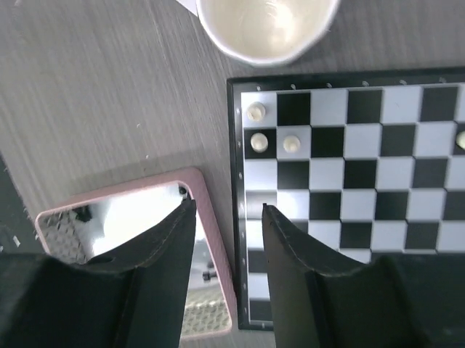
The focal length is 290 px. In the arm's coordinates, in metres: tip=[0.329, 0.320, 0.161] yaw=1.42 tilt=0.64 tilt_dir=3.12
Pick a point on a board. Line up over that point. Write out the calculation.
Board: at (370, 183)
Going straight down, the gripper lands at: (243, 158)
Error right in the image ≈ 0.123 m
Error up in the image ≈ -0.020 m
Image right, in the arm's axes = (cos(yaw), sin(yaw)) = (cos(1.42), sin(1.42)) = (0.150, 0.989)
Image up, in the arm's axes = (-sin(yaw), cos(yaw)) = (-0.989, 0.150)
Move = error right × image right + error up × image up = 0.123 × (0.150, 0.989) + (-0.020) × (-0.989, 0.150) = (0.038, 0.119) m
Goal = tip + move = (0.329, 0.320) + (0.038, 0.119) = (0.367, 0.439) m
Distance to move = √(0.038² + 0.119²) = 0.125 m
Lined up already (within 0.02 m)? 0.125 ≥ 0.02, so no
